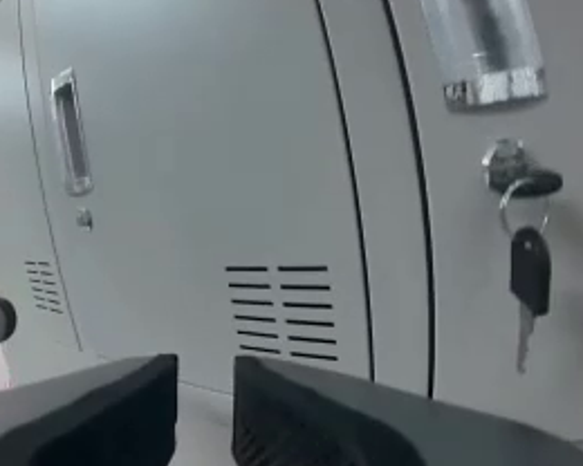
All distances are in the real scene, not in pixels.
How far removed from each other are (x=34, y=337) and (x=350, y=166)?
0.44 metres

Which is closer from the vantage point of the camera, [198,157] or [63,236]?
[198,157]

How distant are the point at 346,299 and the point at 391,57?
0.12 m

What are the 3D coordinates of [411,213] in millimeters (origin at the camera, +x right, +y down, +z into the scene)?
(58, -9, 166)

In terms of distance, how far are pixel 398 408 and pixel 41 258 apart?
37.1 centimetres

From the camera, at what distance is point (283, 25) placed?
0.16 meters

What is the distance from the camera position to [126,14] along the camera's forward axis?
0.19 m

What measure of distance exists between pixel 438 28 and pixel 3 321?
260 millimetres

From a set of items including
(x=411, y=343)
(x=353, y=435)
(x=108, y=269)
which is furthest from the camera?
(x=108, y=269)

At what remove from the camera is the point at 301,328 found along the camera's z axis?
20.4 centimetres

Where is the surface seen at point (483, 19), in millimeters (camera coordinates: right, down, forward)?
(82, -83, 119)

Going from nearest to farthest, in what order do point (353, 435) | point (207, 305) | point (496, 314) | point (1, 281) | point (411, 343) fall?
point (353, 435) → point (496, 314) → point (411, 343) → point (207, 305) → point (1, 281)

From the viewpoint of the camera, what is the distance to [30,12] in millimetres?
228

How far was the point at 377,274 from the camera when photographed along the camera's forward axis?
0.589 feet

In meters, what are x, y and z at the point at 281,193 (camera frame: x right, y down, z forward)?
(-0.005, -0.022, 0.188)

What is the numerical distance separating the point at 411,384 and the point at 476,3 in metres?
0.19

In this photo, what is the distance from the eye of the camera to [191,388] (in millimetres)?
255

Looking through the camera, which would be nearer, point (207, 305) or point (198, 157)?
point (198, 157)

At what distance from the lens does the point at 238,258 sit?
20.9 cm

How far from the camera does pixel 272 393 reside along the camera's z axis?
92mm

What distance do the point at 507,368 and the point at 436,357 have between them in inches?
1.37

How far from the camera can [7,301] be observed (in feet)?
0.51

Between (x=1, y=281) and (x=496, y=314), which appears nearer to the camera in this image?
(x=496, y=314)
